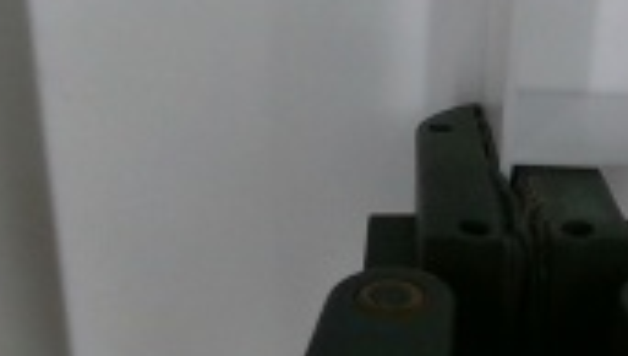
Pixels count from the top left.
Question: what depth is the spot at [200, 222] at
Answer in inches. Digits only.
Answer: 7.3

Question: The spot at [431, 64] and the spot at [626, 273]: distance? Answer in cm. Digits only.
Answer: 8.9

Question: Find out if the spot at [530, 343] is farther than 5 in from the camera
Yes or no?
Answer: No

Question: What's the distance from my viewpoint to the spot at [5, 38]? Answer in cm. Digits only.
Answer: 17.7

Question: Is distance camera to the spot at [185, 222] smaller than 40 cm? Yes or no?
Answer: Yes

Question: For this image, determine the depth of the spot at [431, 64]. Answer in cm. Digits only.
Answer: 16.2

